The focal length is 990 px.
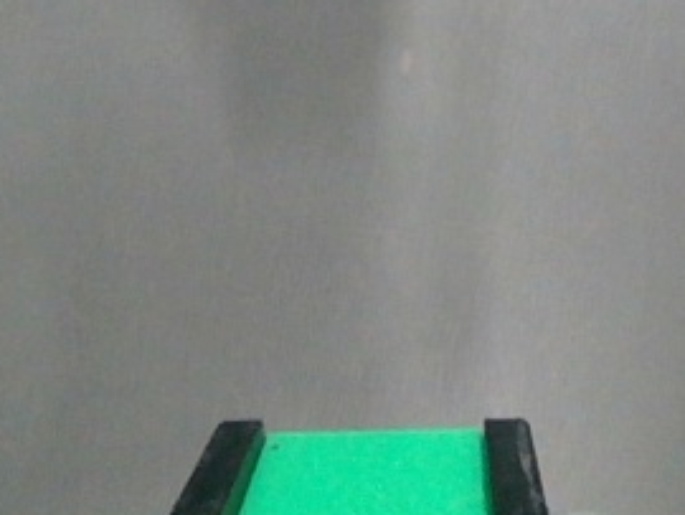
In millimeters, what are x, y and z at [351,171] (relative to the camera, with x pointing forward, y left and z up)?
(244, -3, 22)

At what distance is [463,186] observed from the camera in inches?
9.64

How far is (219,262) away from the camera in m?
0.254

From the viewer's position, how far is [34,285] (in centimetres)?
25.7

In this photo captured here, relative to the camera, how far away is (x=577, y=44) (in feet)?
0.760

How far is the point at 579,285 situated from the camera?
0.253m

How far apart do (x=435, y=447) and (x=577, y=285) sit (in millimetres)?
117

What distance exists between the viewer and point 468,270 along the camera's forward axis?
253 mm

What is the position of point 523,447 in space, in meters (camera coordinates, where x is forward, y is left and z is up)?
(0.150, -0.027, -0.028)

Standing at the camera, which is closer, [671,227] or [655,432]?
[671,227]

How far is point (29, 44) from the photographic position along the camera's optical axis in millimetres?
236

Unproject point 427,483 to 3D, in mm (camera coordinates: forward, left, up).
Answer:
(140, -12, -31)

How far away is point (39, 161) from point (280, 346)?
2.98 inches

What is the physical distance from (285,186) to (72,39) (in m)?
0.061

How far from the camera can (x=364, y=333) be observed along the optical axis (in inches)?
10.20

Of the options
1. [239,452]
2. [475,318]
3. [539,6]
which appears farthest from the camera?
[475,318]

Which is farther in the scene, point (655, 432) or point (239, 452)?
point (655, 432)

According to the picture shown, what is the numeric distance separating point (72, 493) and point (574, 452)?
0.135m

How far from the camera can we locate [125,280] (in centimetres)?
25.6

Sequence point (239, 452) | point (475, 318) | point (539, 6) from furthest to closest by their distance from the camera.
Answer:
point (475, 318)
point (539, 6)
point (239, 452)

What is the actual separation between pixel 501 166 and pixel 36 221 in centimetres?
11.6

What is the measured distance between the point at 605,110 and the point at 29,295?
5.98 inches

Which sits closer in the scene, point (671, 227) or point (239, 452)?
point (239, 452)
